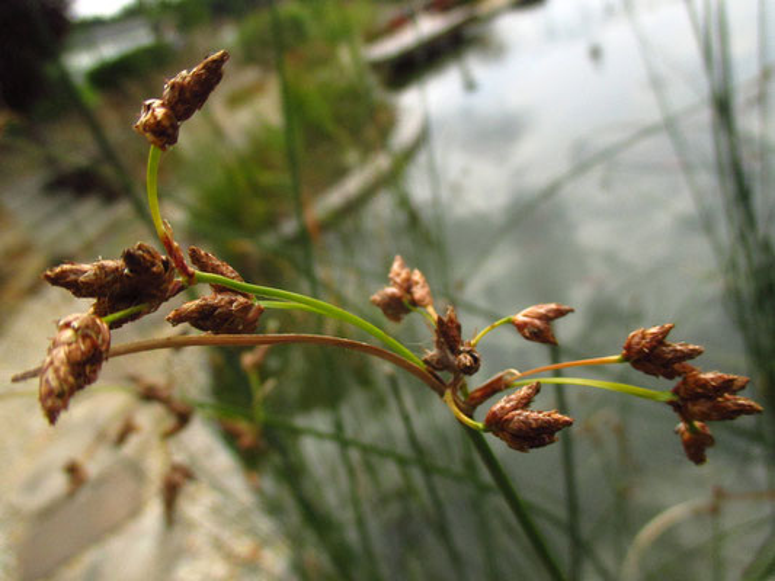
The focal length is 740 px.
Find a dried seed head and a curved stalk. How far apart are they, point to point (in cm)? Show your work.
Dried seed head: pixel (121, 282), depth ≈ 7.6 cm
Curved stalk: pixel (276, 339), depth ≈ 7.9 cm
Gap in the image plane ≈ 1.7 cm
Depth gap = 7.9 - 7.6 = 0.3 cm
Total distance = √(gap in the image plane² + depth gap²) = √(1.7² + 0.3²) = 1.7 cm
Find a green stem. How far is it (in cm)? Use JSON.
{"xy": [313, 305], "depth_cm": 8.6}
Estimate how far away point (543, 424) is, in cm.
8.4
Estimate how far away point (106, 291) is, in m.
0.078
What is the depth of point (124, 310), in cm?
7.8
